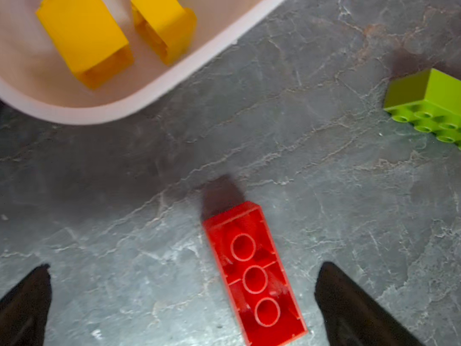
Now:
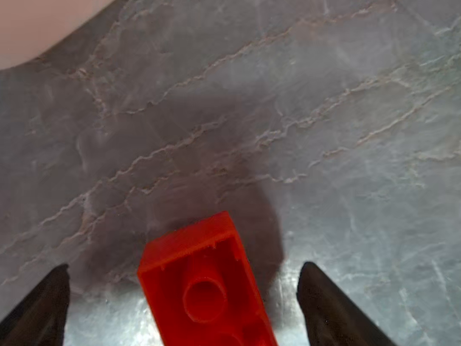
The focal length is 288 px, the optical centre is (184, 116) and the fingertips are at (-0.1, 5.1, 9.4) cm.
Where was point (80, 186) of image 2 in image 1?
[158, 188]
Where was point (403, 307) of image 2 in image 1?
[355, 261]
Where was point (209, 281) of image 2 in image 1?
[245, 236]
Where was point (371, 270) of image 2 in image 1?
[335, 238]
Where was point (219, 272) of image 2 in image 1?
[250, 231]
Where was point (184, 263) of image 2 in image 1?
[231, 225]
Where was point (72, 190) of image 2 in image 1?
[153, 190]
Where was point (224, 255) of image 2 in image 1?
[253, 221]
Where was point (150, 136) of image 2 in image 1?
[201, 156]
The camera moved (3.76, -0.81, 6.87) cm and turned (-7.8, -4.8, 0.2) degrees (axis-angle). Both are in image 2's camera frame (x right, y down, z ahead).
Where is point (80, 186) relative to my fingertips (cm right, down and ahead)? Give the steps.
Match in image 1: (158, 188)
Lens distortion: small
Without the rotation = (158, 188) rotated by (7.8, 4.8, -0.2) degrees = (183, 147)
Shift in x = 183 − 80 = 103 px
Pixels from centre = 183 − 184 = -1 px
Depth = (focal length × move right − pixels from centre × move ahead) ÷ shift = (288 × 3.76 − (-1) × 6.87) ÷ 103 = (1082.88 − (-6.87)) ÷ 103 = 1089.75 ÷ 103 = 10.6 cm
Right of the camera ≈ -3.8 cm
Down from the camera ≈ 2.4 cm
Offset = (right, down, depth) − fingertips = (-3.8, 2.4, 10.6) − (-0.1, 5.1, 9.4) = (-3.7, -2.7, 1.2) cm
Is that point where the fingertips would close? no
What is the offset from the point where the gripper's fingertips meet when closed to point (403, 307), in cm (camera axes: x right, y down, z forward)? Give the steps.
Match in image 1: (355, 261)
Lens distortion: small
Without the rotation = (355, 261) rotated by (7.8, 4.8, -0.2) degrees = (379, 220)
Shift in y = 220 − 307 = -87 px
Pixels from centre = 220 − 116 = 104 px
Depth = (focal length × move down − pixels from centre × move ahead) ÷ shift = (288 × (-0.81) − 104 × 6.87) ÷ (-87) = (-233.28 − 714.48) ÷ (-87) = -947.76 ÷ (-87) = 10.9 cm
Right of the camera ≈ 8.4 cm
Down from the camera ≈ 6.8 cm
Offset = (right, down, depth) − fingertips = (8.4, 6.8, 10.9) − (-0.1, 5.1, 9.4) = (8.5, 1.7, 1.5) cm
Is that point where the fingertips would close? no
